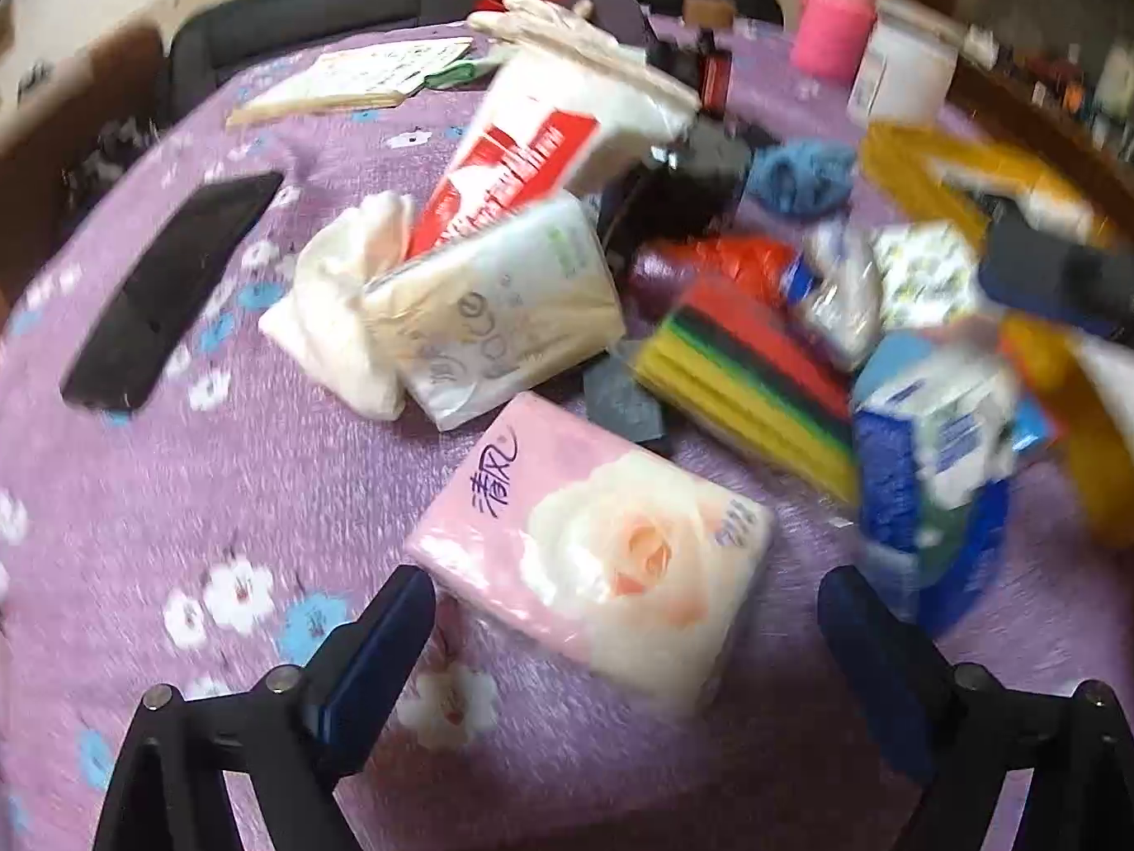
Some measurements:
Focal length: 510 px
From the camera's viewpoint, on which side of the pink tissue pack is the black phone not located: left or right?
right
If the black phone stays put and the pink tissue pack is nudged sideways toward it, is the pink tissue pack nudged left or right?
left
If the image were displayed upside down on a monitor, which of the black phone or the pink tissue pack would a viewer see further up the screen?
the pink tissue pack
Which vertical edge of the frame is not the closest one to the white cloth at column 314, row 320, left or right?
right
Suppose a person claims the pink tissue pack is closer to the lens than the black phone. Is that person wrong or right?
right
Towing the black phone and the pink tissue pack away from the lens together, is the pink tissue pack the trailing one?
yes
